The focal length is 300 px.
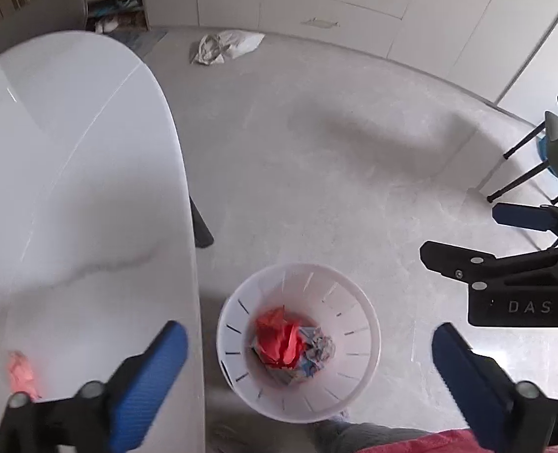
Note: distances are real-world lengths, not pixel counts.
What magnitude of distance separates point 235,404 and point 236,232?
57.6cm

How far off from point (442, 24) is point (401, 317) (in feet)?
4.948

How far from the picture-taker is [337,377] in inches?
19.68

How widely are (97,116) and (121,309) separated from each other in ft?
0.780

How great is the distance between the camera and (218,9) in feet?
4.819

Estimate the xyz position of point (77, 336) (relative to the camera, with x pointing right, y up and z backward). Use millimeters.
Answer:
(-174, -88, -205)

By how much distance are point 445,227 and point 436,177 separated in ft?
0.818

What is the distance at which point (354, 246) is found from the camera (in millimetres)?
1062

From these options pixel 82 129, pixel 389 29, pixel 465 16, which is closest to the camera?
pixel 82 129

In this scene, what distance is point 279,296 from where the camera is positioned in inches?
23.06

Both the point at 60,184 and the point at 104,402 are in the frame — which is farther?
the point at 60,184

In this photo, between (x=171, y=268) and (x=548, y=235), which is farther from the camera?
(x=548, y=235)

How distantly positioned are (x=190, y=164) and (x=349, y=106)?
78.6 cm

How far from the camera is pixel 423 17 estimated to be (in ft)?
3.964

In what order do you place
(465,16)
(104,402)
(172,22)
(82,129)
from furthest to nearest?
(172,22)
(465,16)
(82,129)
(104,402)

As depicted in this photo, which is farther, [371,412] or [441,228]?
[441,228]

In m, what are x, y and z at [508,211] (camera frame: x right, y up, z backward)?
(0.186, 0.015, -0.198)

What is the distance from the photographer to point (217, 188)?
44.60 inches

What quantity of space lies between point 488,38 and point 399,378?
5.756 ft

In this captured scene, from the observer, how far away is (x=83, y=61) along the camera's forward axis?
36.1 centimetres

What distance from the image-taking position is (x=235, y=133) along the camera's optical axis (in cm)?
125.1

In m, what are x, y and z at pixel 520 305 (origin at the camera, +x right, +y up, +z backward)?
(0.104, -0.033, -0.098)

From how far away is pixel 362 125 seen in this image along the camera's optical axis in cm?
132.1
